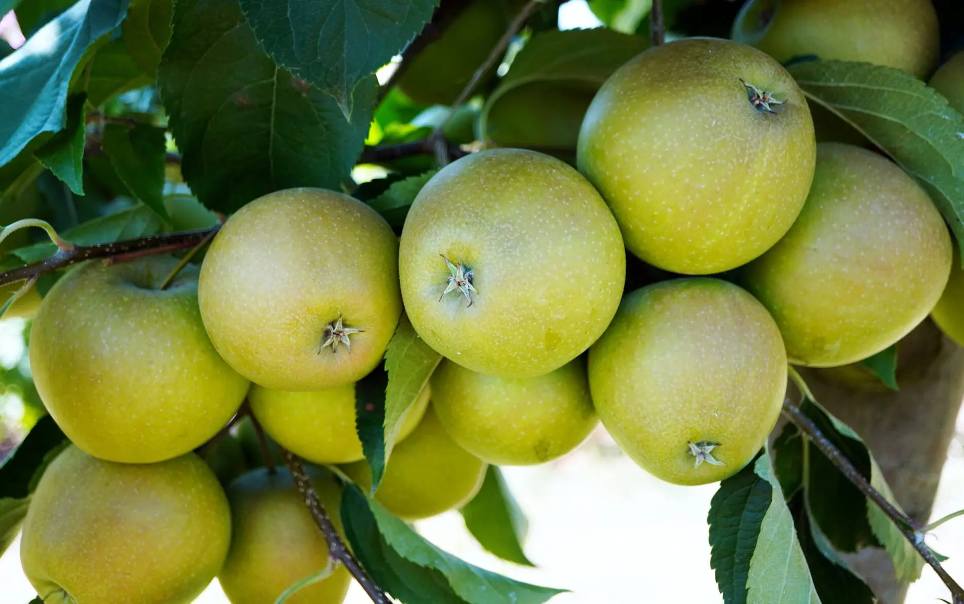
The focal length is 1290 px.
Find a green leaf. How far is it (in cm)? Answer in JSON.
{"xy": [848, 499], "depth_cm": 45.4}
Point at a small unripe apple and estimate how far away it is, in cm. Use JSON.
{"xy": [699, 153], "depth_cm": 37.1}
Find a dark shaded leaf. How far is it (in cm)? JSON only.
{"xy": [67, 146], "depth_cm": 38.7}
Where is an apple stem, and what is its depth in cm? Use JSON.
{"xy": [187, 259], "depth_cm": 41.5}
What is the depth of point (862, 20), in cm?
43.5
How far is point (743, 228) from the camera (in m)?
0.378
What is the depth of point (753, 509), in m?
0.398
